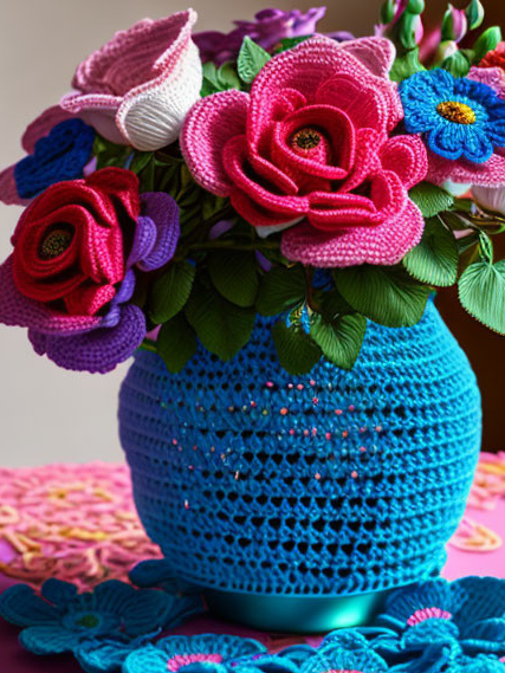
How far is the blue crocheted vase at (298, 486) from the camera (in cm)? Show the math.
Edges: (118, 438), (481, 438)
Actual size ≈ 26.3 cm
Apparent size = 481 − 118 = 363 px
Focal length ≈ 1070 px
Depth = focal length × actual size / apparent size = 1070 × 26.3 / 363 = 77.5 cm
